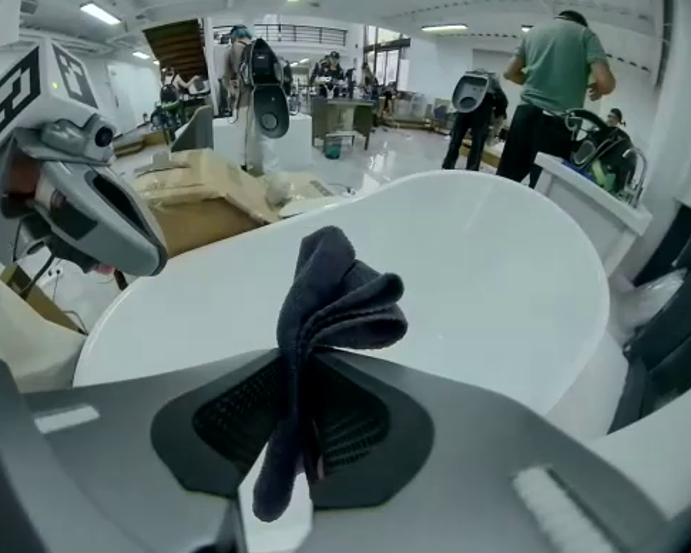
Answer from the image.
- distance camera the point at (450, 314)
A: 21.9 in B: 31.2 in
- B
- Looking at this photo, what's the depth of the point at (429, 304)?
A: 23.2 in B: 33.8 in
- B
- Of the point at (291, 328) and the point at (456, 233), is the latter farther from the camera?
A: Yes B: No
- A
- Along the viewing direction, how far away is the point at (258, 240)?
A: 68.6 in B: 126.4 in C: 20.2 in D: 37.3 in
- C
